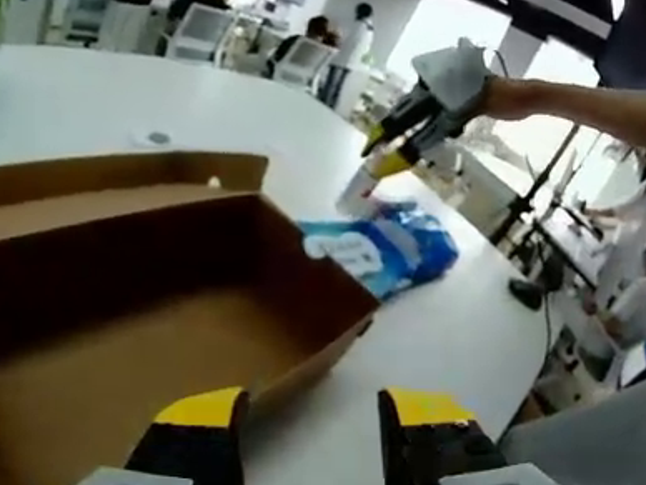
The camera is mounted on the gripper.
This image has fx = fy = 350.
how far the spot at [295, 154] from the spot at [478, 67]
In inches, please. No need to be exact. Number only.
17

Distance of the spot at [125, 324] from the lens in inches? No need to be exact. Number only.
10

I'd like to know the distance between the spot at [125, 324] and the spot at [197, 20]. In inches, please. No need to be exact. Number only.
103

Does the spot at [197, 20] appear closer to the camera than the spot at [478, 67] in this picture?
No

For this image, is the camera closer to the spot at [490, 14] or not, when compared with the spot at [295, 154]?
No

Guess how far the spot at [102, 217] is from the lens. In inches, please. No need to be exact. Number only.
8

